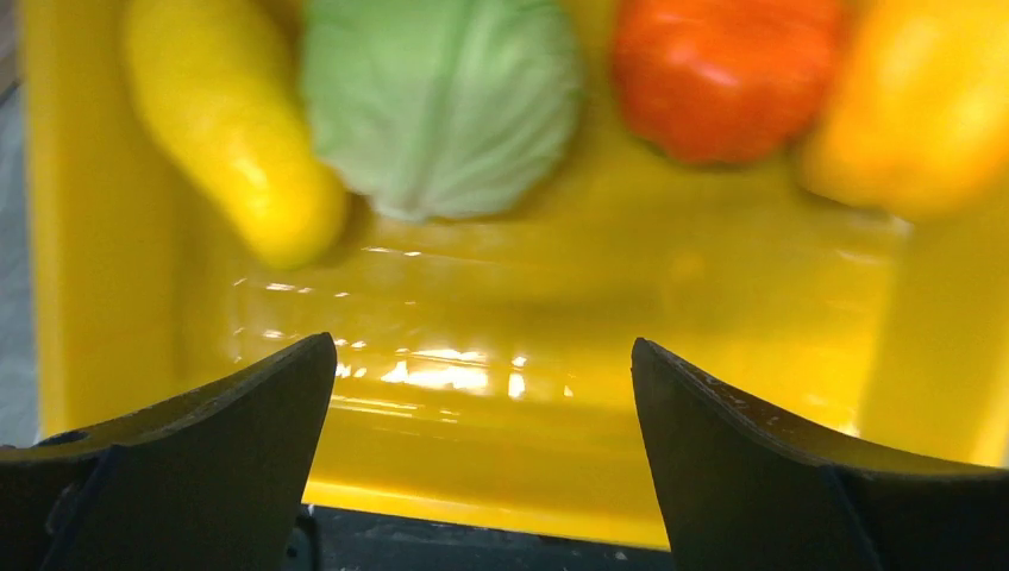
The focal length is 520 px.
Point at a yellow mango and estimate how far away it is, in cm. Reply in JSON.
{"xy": [232, 131], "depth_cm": 18.7}
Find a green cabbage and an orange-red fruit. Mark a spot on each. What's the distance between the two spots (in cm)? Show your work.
Green cabbage: at (440, 101), depth ≈ 15.4 cm
Orange-red fruit: at (726, 71), depth ≈ 16.5 cm
Difference in the image plane ≈ 9.2 cm
Depth difference = 16.5 - 15.4 = 1.1 cm
Total distance = sqrt(difference in the image plane^2 + depth difference^2) = sqrt(9.2^2 + 1.1^2) = 9.3 cm
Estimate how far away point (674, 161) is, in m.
0.232
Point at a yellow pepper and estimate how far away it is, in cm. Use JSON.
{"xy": [916, 107], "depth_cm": 16.7}
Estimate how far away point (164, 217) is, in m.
0.236
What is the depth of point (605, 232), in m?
0.240
